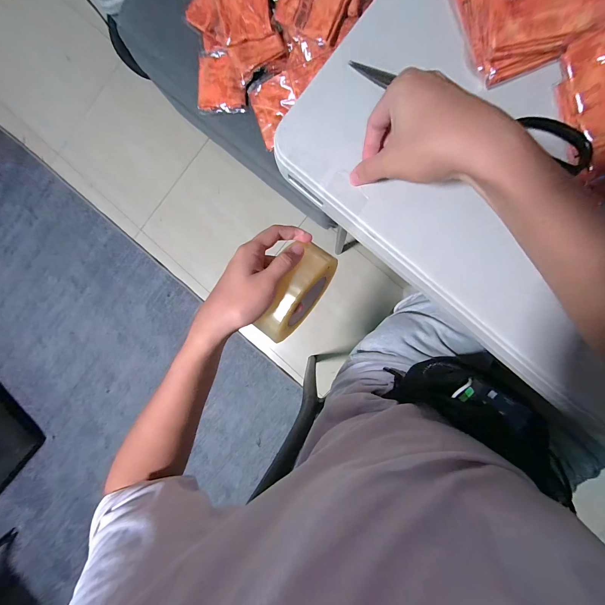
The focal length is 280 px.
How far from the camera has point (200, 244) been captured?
1140 millimetres

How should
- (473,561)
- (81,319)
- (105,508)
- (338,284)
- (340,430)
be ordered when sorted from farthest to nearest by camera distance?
(81,319), (338,284), (340,430), (105,508), (473,561)

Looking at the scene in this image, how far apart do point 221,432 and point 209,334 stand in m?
1.040

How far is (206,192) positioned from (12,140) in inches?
37.61

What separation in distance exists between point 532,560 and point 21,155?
6.327 ft

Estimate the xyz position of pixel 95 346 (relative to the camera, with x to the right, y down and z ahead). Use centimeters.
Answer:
(-89.1, 19.0, 118.1)

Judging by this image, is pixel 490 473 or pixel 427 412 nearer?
pixel 490 473

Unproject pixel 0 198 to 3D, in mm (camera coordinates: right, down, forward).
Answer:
(-1390, -480, 1282)

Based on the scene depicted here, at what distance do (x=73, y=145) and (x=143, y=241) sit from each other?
1.707 feet

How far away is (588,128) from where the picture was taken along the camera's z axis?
26.3 cm

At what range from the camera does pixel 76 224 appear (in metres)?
1.197

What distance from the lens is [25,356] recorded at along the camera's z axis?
4.116ft

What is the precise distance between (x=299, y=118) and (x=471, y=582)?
420mm

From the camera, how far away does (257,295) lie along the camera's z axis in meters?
0.272

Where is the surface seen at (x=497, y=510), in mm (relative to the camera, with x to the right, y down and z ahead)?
(166, 176, 229)

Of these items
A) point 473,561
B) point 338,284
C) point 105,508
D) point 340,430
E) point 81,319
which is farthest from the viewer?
point 81,319

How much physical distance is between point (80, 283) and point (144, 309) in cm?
31.7

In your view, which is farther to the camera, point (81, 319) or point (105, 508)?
point (81, 319)

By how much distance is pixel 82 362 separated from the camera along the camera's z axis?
120.6 centimetres

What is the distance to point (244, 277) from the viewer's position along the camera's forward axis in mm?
277

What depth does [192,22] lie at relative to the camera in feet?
2.167

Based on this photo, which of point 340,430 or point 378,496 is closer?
point 378,496

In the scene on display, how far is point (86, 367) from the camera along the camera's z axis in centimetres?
119.7
